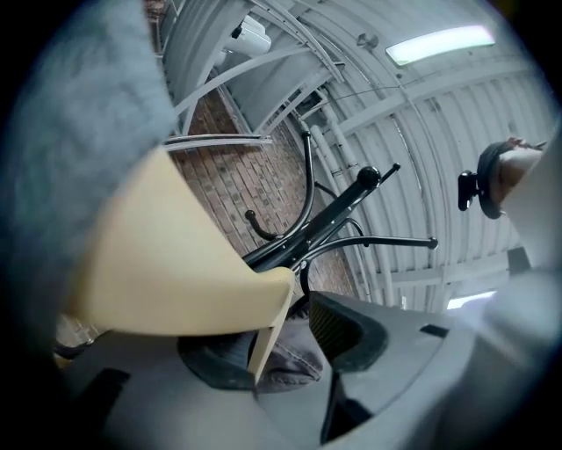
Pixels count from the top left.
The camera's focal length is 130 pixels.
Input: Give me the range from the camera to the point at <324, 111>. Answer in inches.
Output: 37.7 inches
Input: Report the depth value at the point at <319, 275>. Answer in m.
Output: 1.016 meters
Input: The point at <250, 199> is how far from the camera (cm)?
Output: 73.6 centimeters
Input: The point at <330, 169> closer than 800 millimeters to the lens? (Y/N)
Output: N
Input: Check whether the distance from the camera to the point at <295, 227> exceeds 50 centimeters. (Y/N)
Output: N
